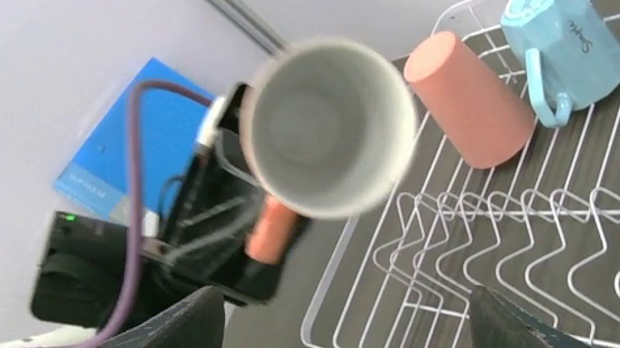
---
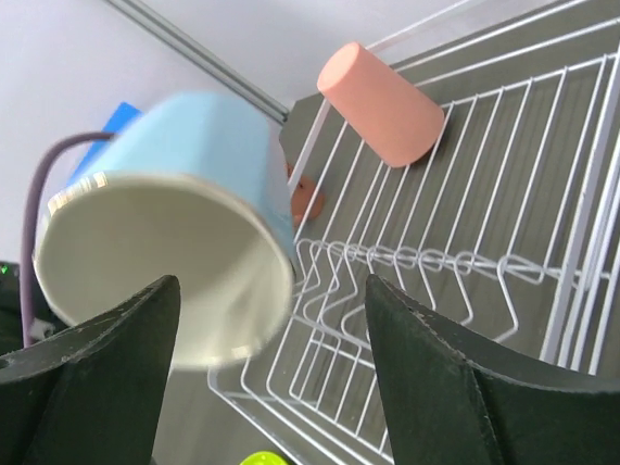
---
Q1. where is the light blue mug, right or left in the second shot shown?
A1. left

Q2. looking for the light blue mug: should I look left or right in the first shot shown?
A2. right

